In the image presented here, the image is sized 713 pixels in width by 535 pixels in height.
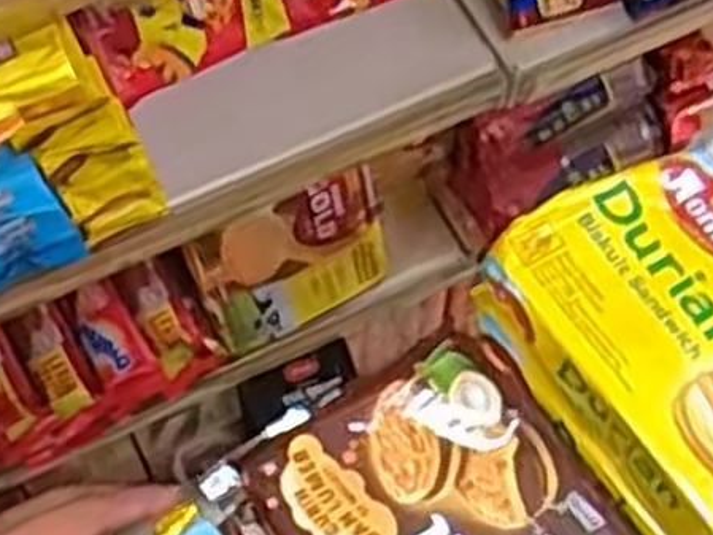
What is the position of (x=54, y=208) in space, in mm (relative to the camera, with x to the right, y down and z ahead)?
(-165, -32, 686)

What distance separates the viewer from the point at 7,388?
92.7 centimetres

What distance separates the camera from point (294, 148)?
2.703 ft

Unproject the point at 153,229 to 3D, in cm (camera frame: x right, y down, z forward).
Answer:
(-12.5, -2.3, 77.3)

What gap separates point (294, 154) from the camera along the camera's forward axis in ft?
2.695

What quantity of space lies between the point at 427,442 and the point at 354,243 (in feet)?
1.617

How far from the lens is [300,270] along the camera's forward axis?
3.287ft

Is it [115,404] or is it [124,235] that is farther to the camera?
[115,404]

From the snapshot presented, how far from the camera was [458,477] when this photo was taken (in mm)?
524

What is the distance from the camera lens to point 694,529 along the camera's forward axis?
49.9 cm

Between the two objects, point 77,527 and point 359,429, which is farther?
point 359,429

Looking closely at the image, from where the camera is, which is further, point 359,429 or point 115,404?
point 115,404

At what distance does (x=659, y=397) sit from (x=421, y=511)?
4.25 inches

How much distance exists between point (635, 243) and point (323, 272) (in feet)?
1.597

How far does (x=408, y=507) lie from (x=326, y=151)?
1.175 feet

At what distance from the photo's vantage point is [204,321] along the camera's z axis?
0.997 metres

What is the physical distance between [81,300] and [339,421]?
18.34 inches

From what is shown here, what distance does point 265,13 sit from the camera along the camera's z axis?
2.795 feet

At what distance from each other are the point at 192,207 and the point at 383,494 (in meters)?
0.316

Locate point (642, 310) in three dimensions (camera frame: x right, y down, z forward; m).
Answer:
(0.120, 0.018, 0.528)

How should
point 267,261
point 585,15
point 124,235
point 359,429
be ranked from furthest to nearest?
point 267,261
point 585,15
point 124,235
point 359,429

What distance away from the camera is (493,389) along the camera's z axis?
0.545 meters

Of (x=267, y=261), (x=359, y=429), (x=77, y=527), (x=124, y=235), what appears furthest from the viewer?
(x=267, y=261)
